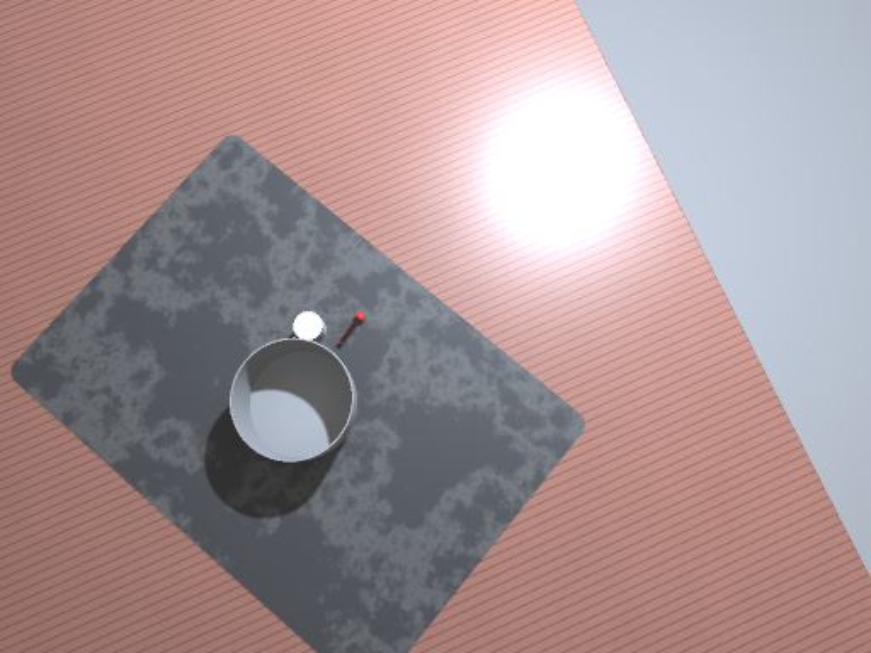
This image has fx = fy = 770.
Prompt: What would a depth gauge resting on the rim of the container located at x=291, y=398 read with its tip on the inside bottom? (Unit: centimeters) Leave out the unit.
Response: 6.4

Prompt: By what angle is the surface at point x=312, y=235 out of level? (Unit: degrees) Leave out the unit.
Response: 0

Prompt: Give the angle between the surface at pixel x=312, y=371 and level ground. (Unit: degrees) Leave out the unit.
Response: 0

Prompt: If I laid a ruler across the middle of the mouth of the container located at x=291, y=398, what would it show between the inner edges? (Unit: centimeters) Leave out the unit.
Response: 11.4

